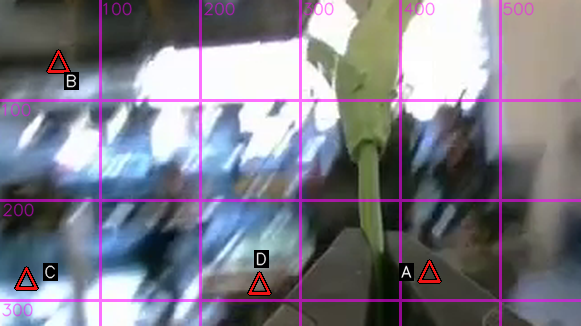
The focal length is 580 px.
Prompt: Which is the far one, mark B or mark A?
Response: mark B

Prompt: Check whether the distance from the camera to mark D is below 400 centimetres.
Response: yes

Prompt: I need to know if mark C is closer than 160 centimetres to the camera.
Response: no

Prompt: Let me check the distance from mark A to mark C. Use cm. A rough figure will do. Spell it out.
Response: four hundred seventeen centimetres

